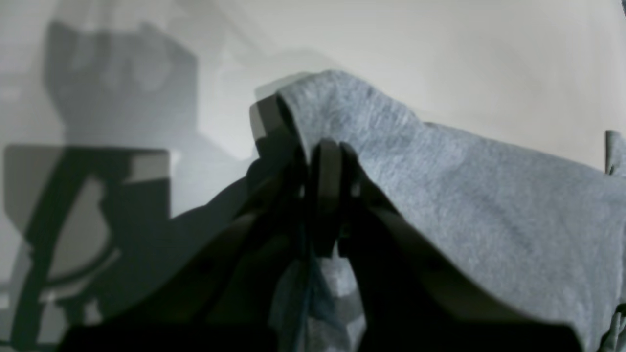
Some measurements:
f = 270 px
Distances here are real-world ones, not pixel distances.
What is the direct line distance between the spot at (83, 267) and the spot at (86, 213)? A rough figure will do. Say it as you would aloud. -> Two centimetres.
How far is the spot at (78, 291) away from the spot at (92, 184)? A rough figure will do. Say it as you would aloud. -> Four centimetres.
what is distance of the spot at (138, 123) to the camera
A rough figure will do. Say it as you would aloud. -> Eleven centimetres.
